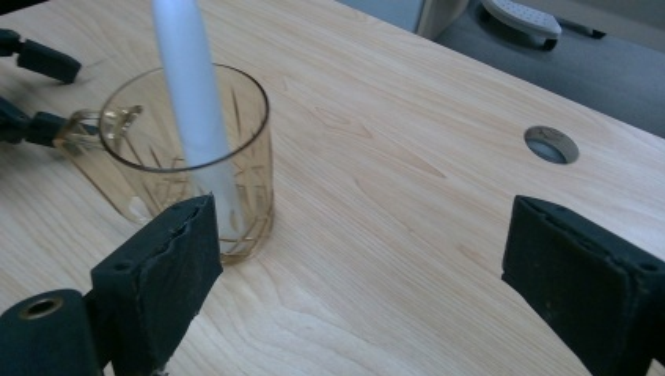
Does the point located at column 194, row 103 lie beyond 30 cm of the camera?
No
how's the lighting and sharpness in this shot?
it's evenly lit but a bit soft and grainy, with no harsh shadows.
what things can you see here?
clear amber cup, white stick, wood-look table with a round hole, black grippers, part of a chair base
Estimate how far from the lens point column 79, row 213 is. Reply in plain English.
Point column 79, row 213 has a depth from the camera of 23.5 cm.
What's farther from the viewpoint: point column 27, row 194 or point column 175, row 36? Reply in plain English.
Between point column 27, row 194 and point column 175, row 36, the more distant from the lens is point column 27, row 194.
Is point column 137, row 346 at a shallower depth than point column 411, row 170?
Yes
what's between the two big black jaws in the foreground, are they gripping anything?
nothing, the jaws are open
